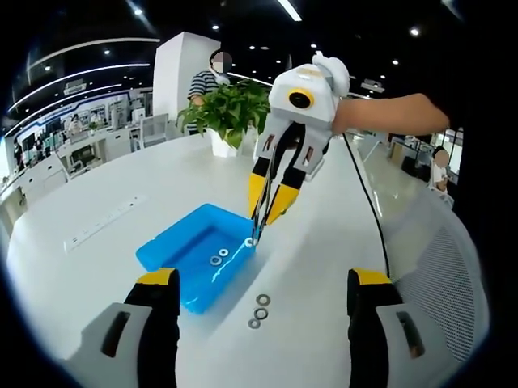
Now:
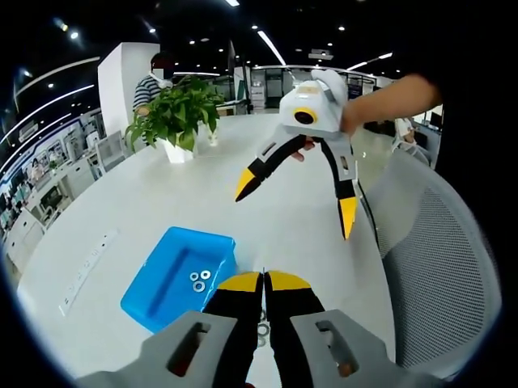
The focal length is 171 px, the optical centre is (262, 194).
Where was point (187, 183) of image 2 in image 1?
[226, 175]
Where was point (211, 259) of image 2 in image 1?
[233, 240]
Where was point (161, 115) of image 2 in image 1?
[215, 108]
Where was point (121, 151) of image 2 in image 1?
[164, 133]
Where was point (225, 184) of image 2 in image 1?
hidden
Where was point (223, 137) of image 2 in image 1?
hidden
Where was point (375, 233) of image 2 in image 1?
[386, 260]
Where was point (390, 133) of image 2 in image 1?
[425, 178]
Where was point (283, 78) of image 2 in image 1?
hidden
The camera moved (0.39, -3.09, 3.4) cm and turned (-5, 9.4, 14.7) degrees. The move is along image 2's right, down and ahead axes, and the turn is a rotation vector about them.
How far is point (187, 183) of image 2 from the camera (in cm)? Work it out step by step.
Same point in image 1: (226, 175)
Lens distortion: too large to triangulate
Estimated depth ≈ 48.4 cm
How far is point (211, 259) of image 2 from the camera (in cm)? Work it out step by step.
Same point in image 1: (233, 240)
Lens distortion: too large to triangulate
Estimated depth ≈ 26.1 cm
